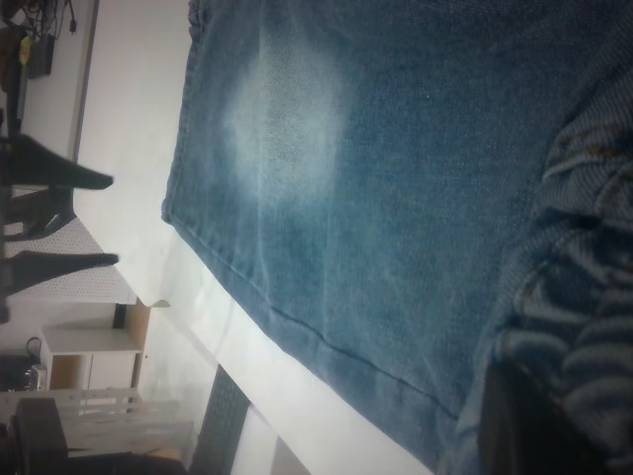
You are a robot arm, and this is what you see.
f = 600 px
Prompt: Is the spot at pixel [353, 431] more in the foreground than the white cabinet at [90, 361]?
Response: Yep

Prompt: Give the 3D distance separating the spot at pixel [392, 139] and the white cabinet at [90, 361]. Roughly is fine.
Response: Around 252 cm

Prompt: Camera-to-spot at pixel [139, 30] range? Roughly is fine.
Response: Around 62 cm

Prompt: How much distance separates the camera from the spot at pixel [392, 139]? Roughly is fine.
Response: Around 26 cm

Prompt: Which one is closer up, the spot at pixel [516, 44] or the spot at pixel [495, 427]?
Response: The spot at pixel [495, 427]

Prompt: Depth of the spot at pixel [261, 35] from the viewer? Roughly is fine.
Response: Around 37 cm

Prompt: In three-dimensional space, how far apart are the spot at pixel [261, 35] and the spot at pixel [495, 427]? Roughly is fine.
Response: Around 31 cm

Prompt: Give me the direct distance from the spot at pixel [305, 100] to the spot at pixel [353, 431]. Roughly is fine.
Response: Around 17 cm

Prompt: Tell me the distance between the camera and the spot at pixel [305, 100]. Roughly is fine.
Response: Around 33 cm

